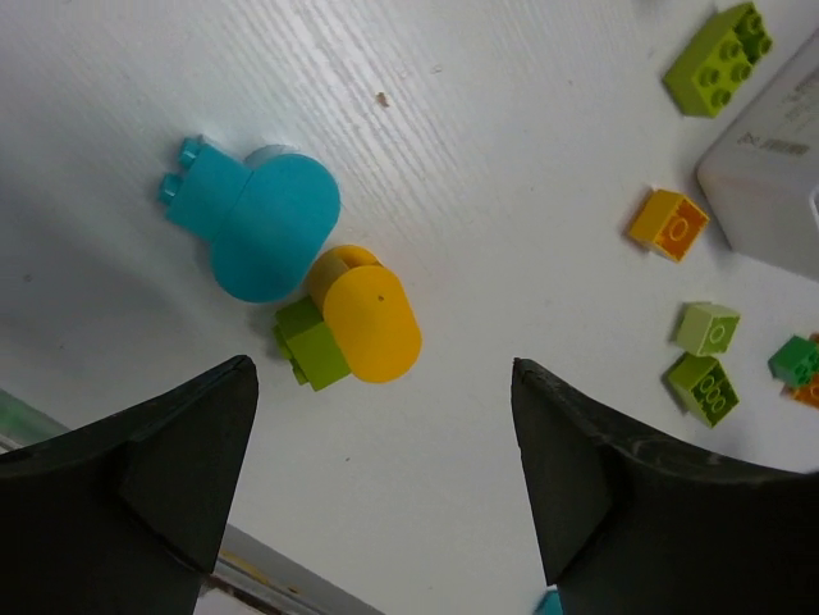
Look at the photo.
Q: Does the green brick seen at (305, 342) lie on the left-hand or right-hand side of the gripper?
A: Left.
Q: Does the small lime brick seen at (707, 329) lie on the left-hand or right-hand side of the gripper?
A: Right.
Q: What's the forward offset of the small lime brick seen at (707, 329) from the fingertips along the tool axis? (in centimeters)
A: About 12.6 centimeters.
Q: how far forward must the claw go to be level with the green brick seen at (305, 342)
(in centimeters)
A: About 4.9 centimeters.
